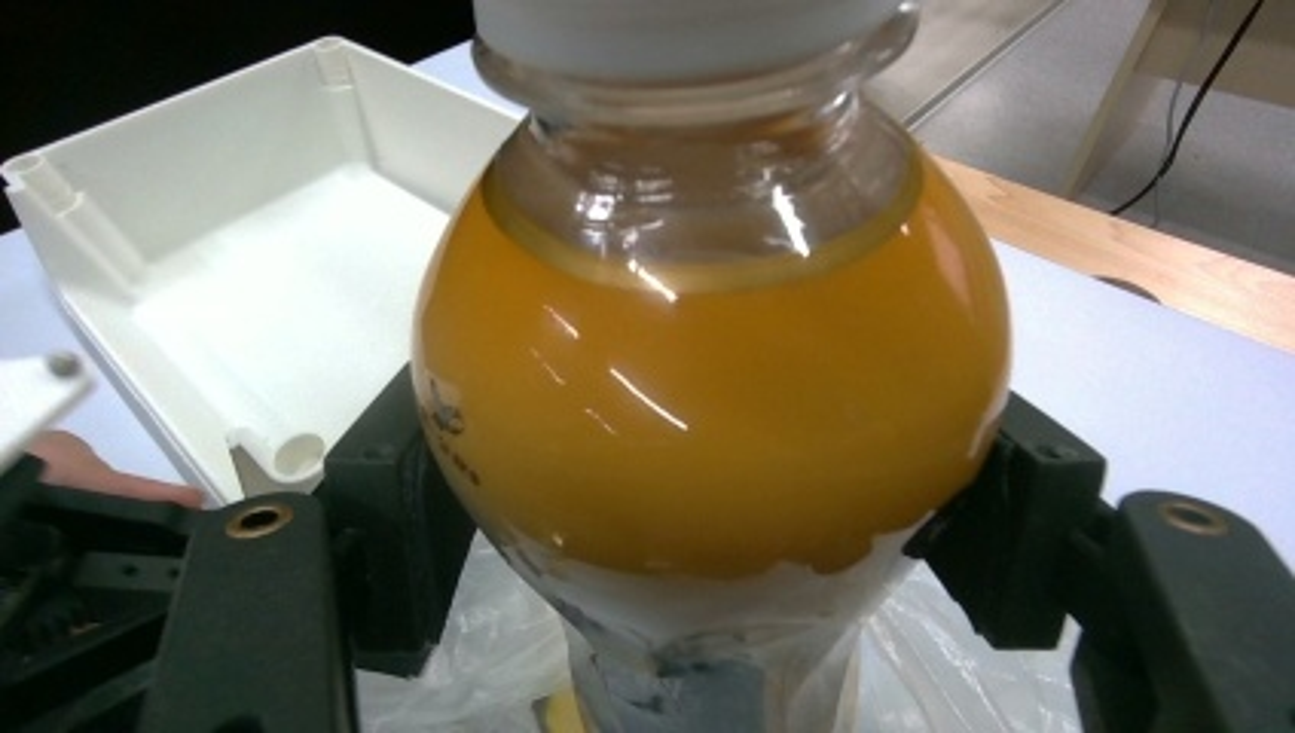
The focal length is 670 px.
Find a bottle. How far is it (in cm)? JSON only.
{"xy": [713, 316], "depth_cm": 5.9}
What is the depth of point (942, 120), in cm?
176.1
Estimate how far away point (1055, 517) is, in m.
0.074
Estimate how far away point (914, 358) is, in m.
0.063
